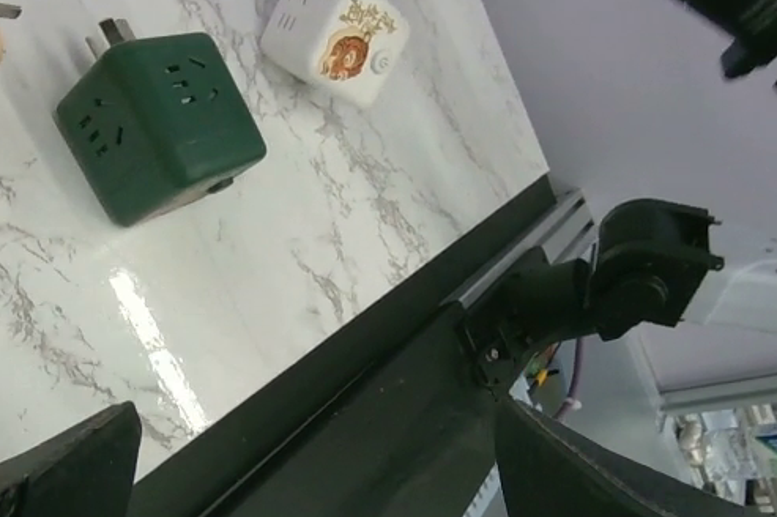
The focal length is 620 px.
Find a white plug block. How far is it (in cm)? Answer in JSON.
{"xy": [334, 32], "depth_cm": 32.5}
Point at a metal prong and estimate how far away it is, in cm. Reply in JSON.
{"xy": [16, 8], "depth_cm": 24.4}
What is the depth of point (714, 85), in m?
0.641
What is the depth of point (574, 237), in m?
0.697
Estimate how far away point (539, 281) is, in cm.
49.0
